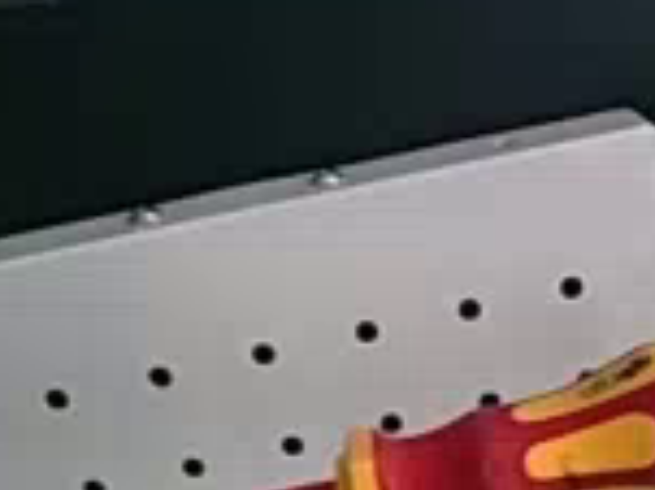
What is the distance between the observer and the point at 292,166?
278mm

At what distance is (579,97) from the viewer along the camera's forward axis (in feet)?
0.873

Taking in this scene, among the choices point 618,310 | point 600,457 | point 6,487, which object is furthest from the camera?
point 6,487

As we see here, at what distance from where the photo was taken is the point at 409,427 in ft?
0.886

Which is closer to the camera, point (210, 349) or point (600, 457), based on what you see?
point (600, 457)

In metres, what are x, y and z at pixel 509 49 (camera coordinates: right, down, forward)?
(0.052, -0.054, 0.265)

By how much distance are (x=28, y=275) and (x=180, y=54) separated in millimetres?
72

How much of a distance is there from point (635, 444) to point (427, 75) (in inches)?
5.41

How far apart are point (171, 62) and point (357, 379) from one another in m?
0.100

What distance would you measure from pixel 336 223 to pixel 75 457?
10.2cm

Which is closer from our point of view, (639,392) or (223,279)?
(639,392)

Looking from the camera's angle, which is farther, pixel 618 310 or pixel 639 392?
pixel 618 310

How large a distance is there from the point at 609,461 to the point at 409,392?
0.107m

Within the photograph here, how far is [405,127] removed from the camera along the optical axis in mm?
273

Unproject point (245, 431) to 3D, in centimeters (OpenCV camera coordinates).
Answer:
(-2.3, 5.4, 27.4)

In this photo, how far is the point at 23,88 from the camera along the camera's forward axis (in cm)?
27.9

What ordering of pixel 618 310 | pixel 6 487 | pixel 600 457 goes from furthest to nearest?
pixel 6 487
pixel 618 310
pixel 600 457

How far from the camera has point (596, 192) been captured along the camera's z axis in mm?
249

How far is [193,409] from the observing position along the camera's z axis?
0.273 metres

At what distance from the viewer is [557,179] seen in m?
0.249

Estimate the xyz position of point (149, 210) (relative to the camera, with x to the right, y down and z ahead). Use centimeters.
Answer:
(-4.8, -0.9, 27.9)

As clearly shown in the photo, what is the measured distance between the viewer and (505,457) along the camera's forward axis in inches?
6.66

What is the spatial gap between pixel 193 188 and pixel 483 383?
0.326 ft
